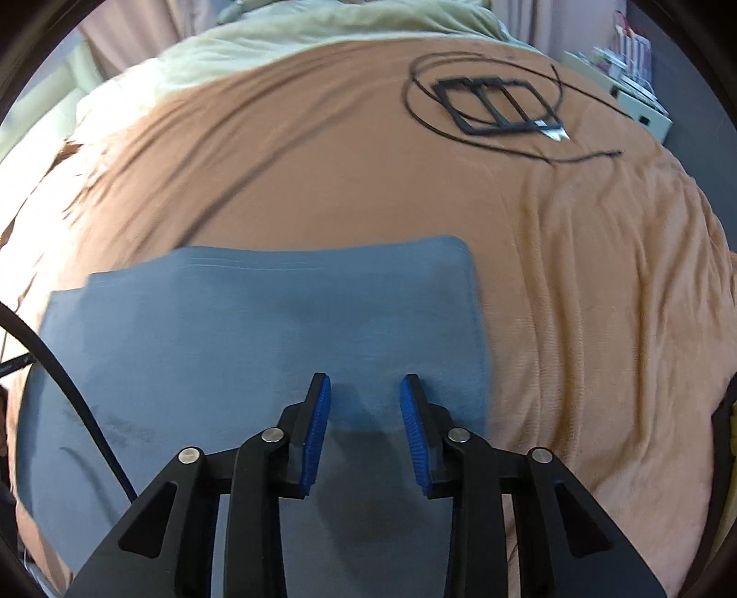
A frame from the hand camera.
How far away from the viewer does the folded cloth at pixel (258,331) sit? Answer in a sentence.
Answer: The folded cloth at pixel (258,331) is at a depth of 146 millimetres.
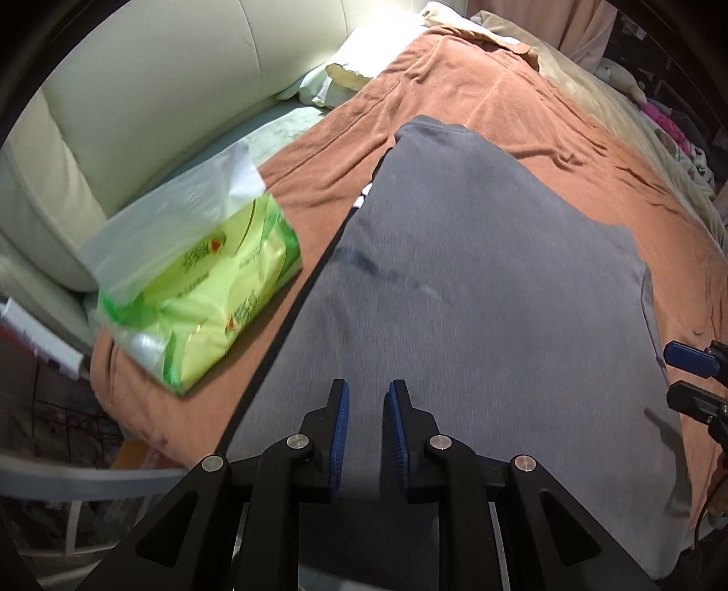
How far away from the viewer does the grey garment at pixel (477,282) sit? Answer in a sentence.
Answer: The grey garment at pixel (477,282) is at a depth of 160 millimetres.
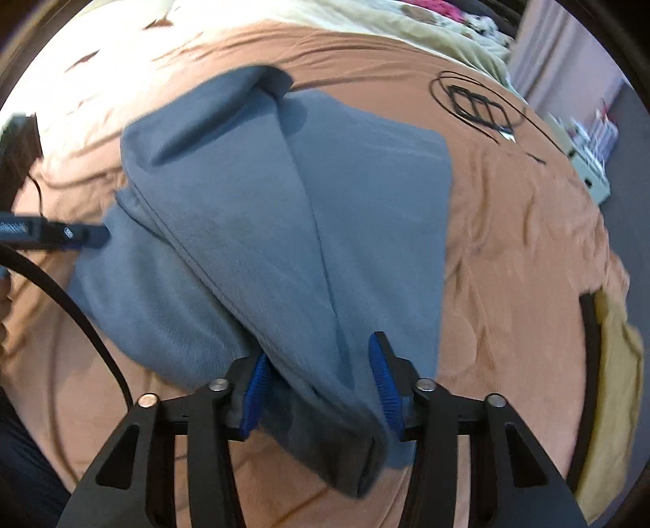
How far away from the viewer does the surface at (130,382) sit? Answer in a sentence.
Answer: The surface at (130,382) is at a depth of 148 millimetres.
